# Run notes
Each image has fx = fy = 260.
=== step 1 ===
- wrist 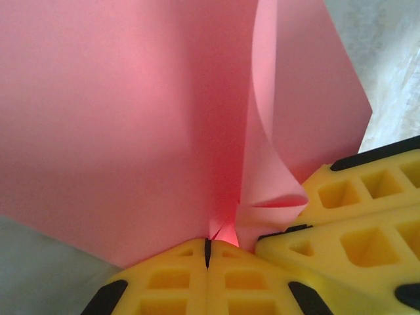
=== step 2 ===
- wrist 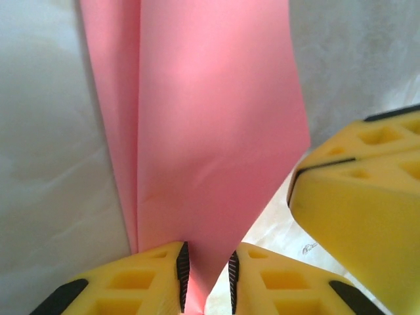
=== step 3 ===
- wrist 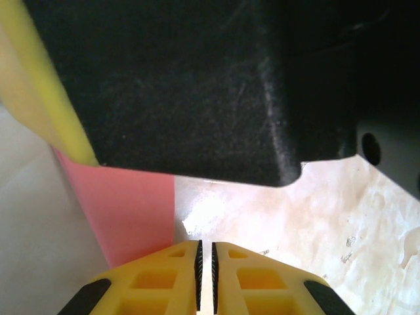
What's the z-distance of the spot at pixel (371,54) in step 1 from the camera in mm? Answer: 135
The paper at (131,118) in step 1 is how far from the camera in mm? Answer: 62
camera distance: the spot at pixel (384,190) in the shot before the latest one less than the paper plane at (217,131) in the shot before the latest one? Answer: yes
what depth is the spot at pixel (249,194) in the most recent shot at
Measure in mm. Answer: 117
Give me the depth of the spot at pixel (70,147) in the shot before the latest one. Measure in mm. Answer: 66
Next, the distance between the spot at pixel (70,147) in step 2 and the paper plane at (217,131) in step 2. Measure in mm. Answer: 46
